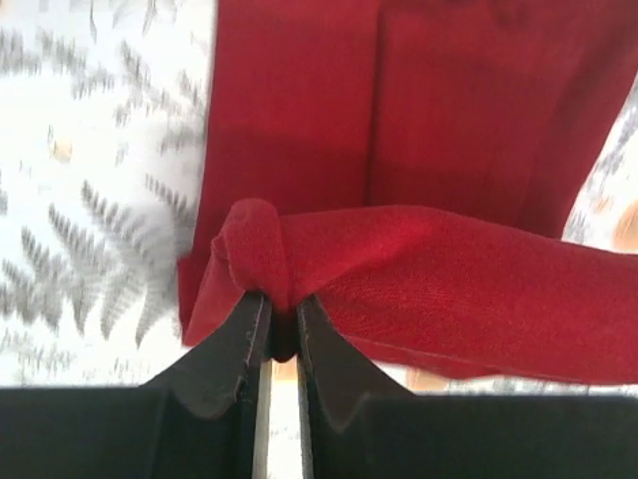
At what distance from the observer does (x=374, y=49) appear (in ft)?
0.827

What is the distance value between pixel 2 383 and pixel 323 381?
0.268 m

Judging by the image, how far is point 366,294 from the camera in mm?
160

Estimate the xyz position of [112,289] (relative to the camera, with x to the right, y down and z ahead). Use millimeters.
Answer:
(-108, 26, 272)

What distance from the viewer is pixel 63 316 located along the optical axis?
27.1 cm

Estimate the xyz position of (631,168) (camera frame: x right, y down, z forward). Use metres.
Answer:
(0.194, -0.044, 0.340)

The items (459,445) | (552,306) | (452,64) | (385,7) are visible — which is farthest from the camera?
(452,64)

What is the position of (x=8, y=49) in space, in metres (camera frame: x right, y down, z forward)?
(-0.126, -0.077, 0.206)

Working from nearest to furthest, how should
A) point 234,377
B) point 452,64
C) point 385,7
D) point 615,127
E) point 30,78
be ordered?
point 234,377, point 30,78, point 385,7, point 452,64, point 615,127

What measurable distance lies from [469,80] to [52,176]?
20.8cm

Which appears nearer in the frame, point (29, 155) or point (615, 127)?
point (29, 155)

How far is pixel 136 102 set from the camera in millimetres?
231

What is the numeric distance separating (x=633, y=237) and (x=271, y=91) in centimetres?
27.4

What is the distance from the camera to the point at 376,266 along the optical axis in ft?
0.527

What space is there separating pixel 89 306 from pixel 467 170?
21.4cm

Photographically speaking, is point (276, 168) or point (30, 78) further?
point (276, 168)

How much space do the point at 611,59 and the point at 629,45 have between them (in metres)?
0.011

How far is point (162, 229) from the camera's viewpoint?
26.4 cm

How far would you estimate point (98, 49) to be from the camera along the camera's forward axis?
0.216m

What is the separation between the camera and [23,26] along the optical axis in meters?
0.204

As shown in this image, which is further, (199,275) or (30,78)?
(199,275)

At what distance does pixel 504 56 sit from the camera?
10.72 inches

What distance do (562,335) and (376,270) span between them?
0.064 m
